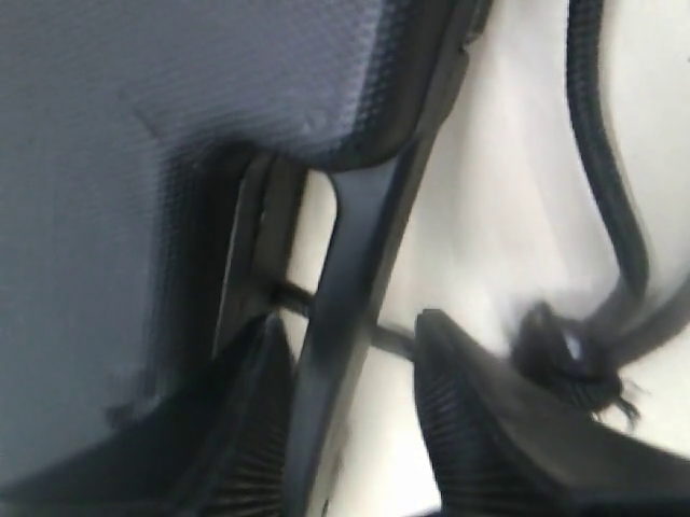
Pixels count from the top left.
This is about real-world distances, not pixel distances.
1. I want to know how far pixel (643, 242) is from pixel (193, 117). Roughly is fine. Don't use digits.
eleven centimetres
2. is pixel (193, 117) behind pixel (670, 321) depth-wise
no
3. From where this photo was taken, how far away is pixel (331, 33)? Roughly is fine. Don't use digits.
nine centimetres
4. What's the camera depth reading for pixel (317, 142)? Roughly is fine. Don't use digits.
ten centimetres
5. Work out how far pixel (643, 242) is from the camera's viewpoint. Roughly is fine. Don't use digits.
thirteen centimetres
